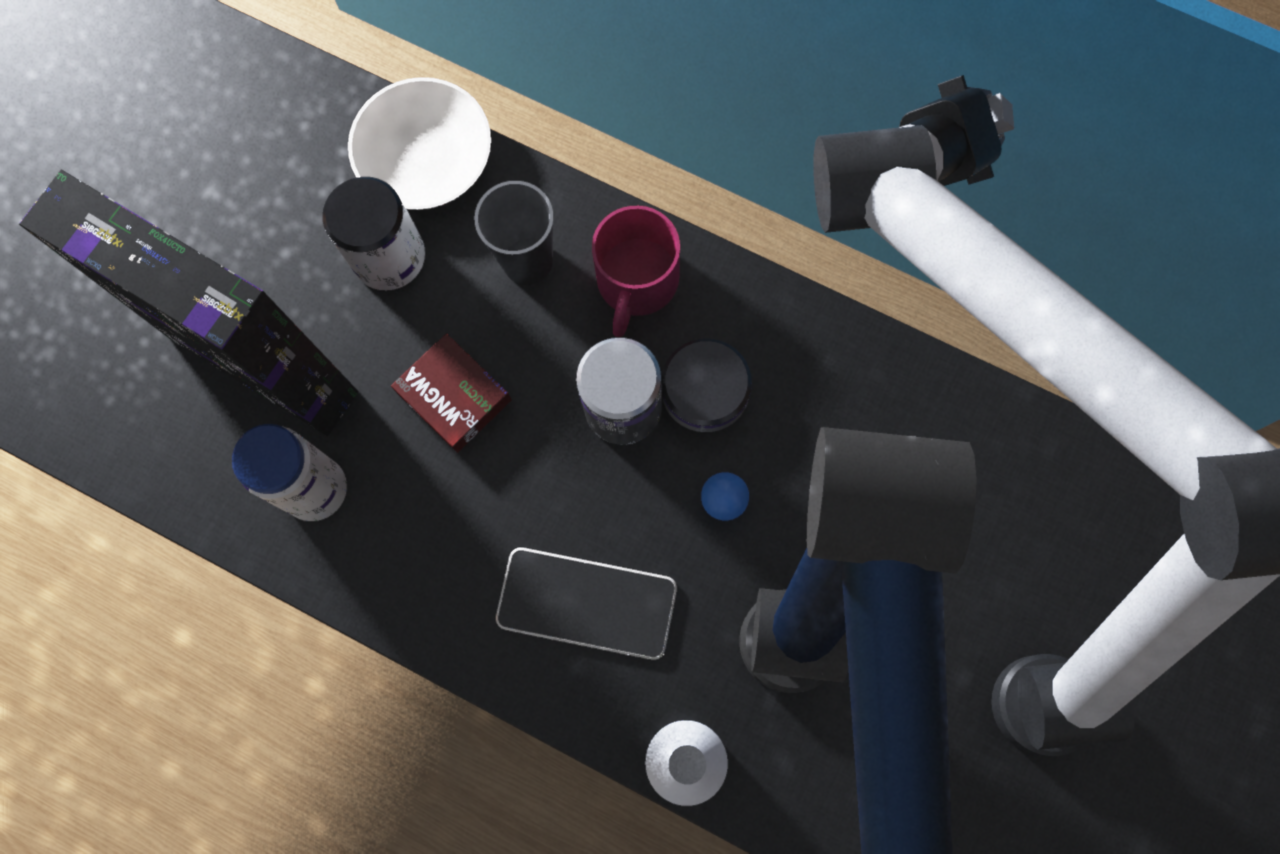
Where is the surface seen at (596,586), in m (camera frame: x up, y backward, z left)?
(-0.147, -1.124, 0.040)

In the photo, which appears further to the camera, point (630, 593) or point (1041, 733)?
point (630, 593)

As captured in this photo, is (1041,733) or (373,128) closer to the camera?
(1041,733)

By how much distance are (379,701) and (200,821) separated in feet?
0.950

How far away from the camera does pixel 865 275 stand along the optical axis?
1.845 m

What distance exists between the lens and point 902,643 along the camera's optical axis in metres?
0.639

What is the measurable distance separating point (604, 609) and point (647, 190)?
0.935m

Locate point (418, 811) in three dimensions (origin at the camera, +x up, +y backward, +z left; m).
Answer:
(-0.530, -1.679, 0.305)

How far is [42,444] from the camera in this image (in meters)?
1.176

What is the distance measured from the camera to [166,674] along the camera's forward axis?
173.0 cm

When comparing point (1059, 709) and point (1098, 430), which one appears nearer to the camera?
point (1059, 709)

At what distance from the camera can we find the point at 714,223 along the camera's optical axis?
1.870 m

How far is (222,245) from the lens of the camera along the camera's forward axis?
4.002ft

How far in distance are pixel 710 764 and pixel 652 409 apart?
1.012ft

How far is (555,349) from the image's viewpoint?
1.186m

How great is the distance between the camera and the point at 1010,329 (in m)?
0.743

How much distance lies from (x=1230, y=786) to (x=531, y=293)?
78.3 cm
